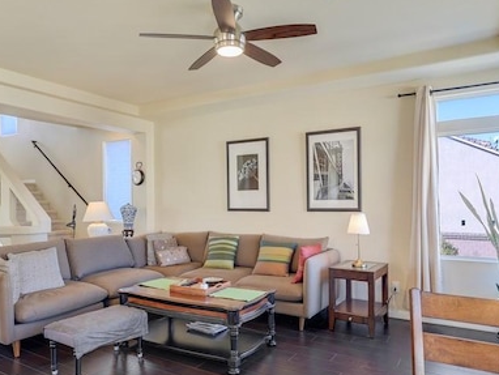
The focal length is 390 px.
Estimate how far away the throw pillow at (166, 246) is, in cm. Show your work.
Endpoints: (152, 248), (175, 239)
True size ≈ 34.0 cm
Size in the image = √((175 − 152)² + (248 − 239)²) = 25 px
Distance = focal length × true size ÷ size in the image = 390 × 34.0 ÷ 25 = 530.4 cm
